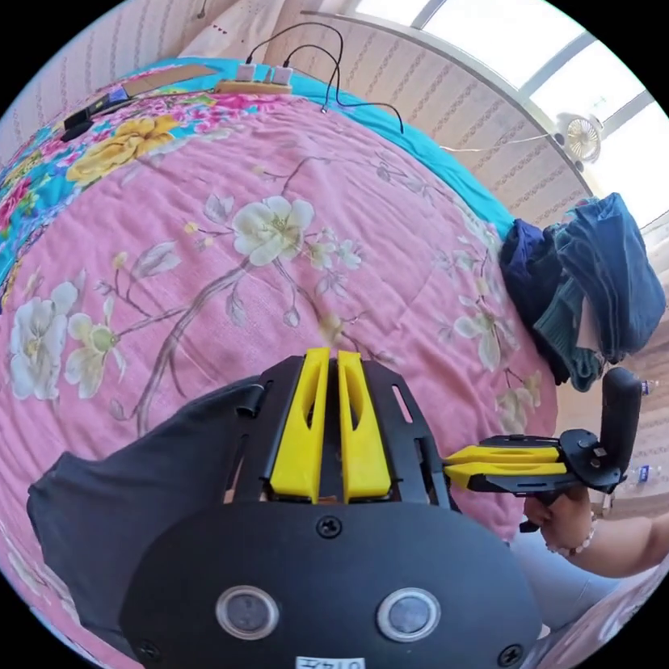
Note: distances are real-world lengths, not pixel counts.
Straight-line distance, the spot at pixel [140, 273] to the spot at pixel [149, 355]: 0.08m.
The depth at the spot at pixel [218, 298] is 0.18m.
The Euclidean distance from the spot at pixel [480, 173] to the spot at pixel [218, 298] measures 1.30m.
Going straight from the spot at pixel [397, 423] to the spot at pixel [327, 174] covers 0.33m.
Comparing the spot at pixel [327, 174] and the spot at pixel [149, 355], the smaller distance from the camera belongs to the spot at pixel [149, 355].
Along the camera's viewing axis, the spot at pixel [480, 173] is 0.82m out.
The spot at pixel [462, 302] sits 0.29m from the camera.
